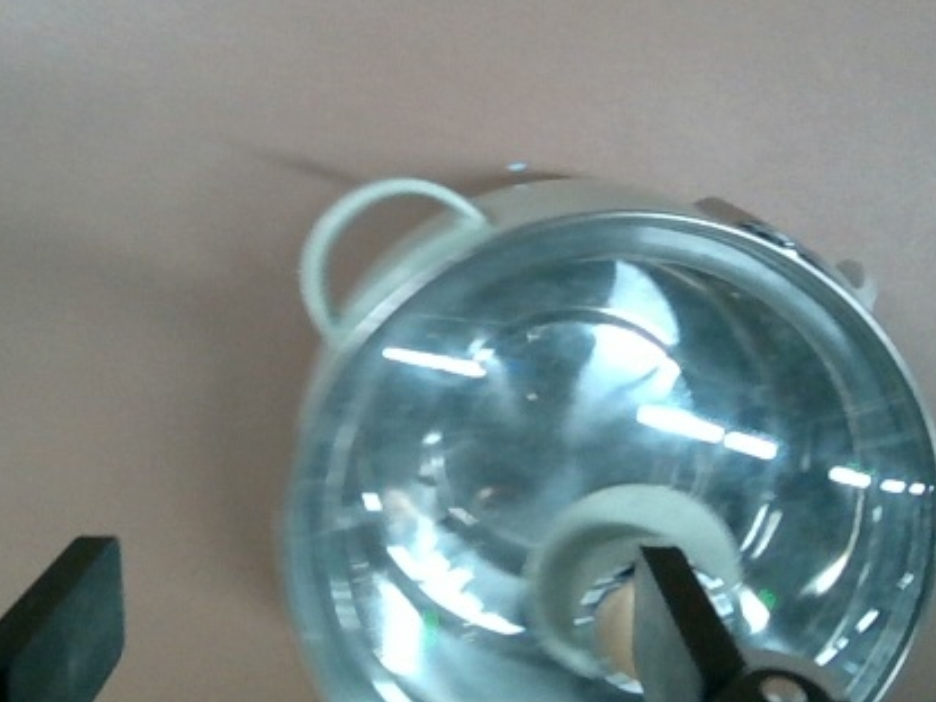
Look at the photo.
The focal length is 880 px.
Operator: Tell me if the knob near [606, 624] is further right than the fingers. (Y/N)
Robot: Y
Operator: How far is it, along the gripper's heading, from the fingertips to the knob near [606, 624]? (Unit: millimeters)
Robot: around 81 mm
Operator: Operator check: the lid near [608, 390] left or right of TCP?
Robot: right
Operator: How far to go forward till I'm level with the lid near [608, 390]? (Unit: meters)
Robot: around 0.246 m
